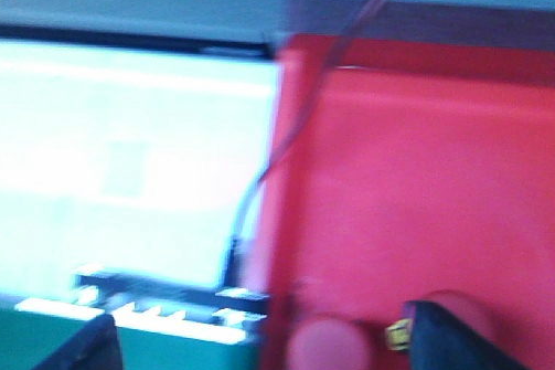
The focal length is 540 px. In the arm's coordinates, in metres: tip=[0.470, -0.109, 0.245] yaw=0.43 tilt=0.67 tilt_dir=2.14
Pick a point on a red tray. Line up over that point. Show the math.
Red tray: at (446, 167)
Where the gripper would land: (308, 360)
Error right in the picture ~ 0.087 m
Error up in the picture ~ 0.114 m
Picture right, in the arm's axes = (cos(yaw), sin(yaw)) = (cos(0.43), sin(0.43)) = (0.909, 0.417)
Picture up, in the arm's axes = (-sin(yaw), cos(yaw)) = (-0.417, 0.909)
Move = error right * picture right + error up * picture up = 0.087 * (0.909, 0.417) + 0.114 * (-0.417, 0.909) = (0.032, 0.140) m
Goal = tip + move = (0.470, -0.109) + (0.032, 0.140) = (0.502, 0.031) m
Length of the move = sqrt(0.032**2 + 0.140**2) = 0.144 m
Lined up before moving (within 0.02 m)? 0.144 >= 0.02, so no
